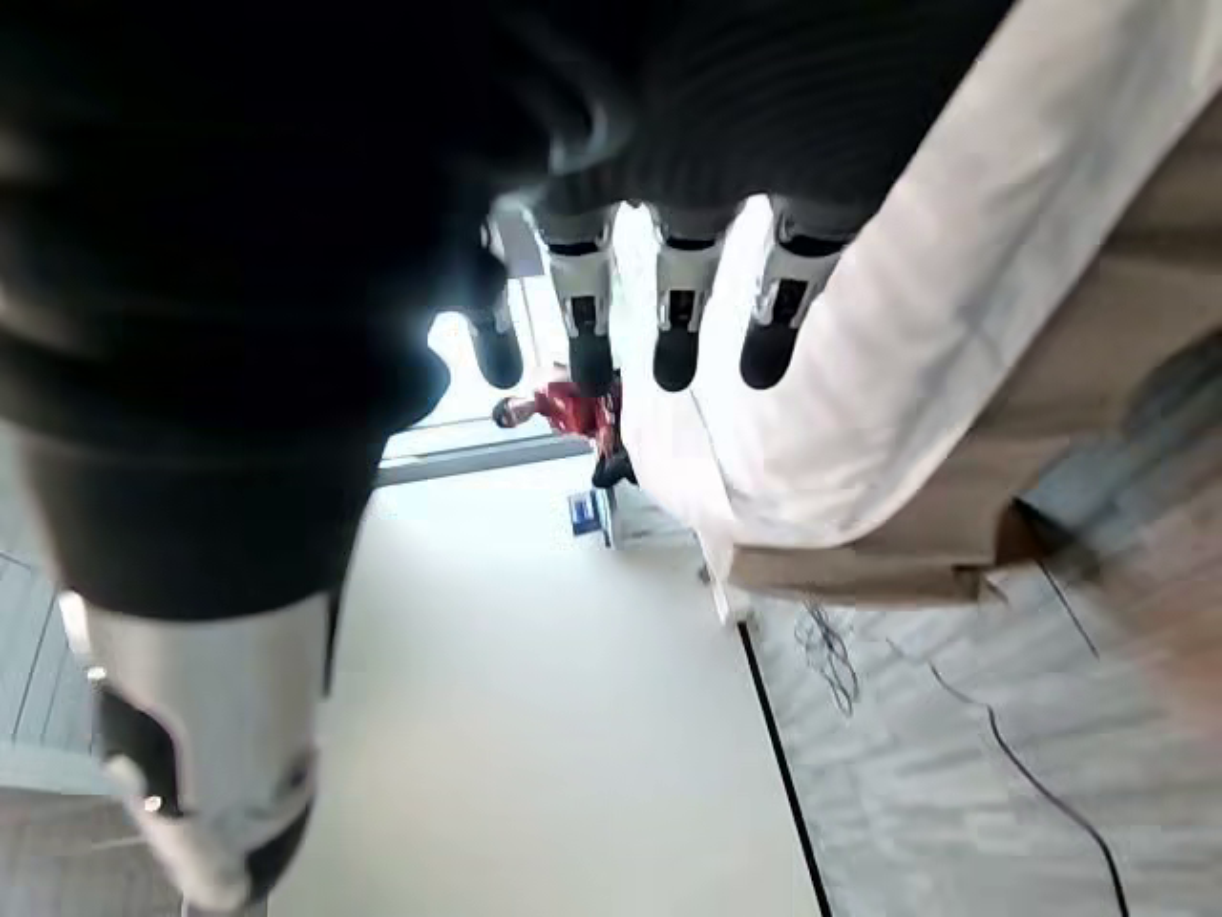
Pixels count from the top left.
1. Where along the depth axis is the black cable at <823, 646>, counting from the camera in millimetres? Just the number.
1794
